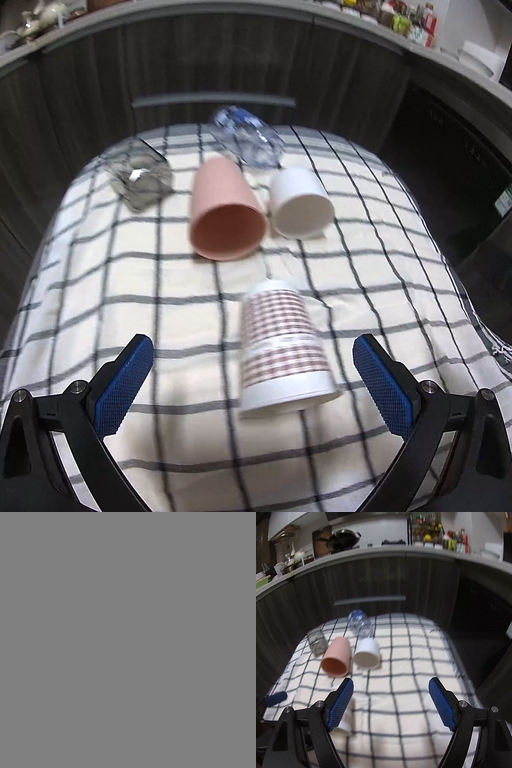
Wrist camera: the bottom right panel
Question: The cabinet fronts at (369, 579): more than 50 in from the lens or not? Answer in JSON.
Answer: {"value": false}

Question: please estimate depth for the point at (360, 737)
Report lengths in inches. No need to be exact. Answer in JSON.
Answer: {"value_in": 7}

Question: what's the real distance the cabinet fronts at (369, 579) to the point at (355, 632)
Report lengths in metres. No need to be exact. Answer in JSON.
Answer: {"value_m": 0.55}

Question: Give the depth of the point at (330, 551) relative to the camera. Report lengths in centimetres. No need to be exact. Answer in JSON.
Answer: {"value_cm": 103}

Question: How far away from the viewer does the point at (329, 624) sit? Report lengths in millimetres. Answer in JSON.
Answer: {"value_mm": 524}

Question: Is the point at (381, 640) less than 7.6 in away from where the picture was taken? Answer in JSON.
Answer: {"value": false}

